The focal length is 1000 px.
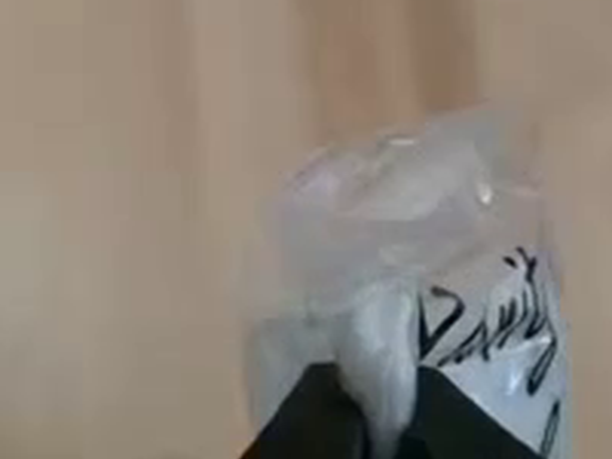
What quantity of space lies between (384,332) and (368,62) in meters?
0.250

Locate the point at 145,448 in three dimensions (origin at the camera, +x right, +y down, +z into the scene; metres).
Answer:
(-0.042, 0.058, 0.261)

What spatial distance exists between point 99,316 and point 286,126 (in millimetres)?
90

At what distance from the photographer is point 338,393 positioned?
0.096m

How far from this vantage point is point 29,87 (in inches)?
10.37

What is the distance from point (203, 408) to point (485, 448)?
0.650ft

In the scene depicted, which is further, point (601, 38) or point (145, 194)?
point (601, 38)

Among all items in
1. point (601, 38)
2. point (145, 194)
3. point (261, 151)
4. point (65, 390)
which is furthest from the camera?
point (601, 38)

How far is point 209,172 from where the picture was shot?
29.2 cm

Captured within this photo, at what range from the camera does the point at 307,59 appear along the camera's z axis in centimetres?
32.5

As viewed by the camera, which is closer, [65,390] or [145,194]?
[65,390]

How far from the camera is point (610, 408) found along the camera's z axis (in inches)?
14.85

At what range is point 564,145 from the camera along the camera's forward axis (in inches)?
15.54

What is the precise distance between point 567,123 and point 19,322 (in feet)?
0.788

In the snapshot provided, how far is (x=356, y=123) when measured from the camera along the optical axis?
331 mm

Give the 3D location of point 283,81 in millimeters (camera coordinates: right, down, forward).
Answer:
(-7, -47, 317)

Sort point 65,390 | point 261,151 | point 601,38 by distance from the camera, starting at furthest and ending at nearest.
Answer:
1. point 601,38
2. point 261,151
3. point 65,390

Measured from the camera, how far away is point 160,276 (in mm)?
275

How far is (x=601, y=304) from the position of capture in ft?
1.272

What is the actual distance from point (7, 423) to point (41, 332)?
0.080 feet

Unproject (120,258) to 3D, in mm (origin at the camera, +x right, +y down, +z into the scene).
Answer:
(-50, 8, 269)

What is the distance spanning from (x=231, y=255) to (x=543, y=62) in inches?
6.86
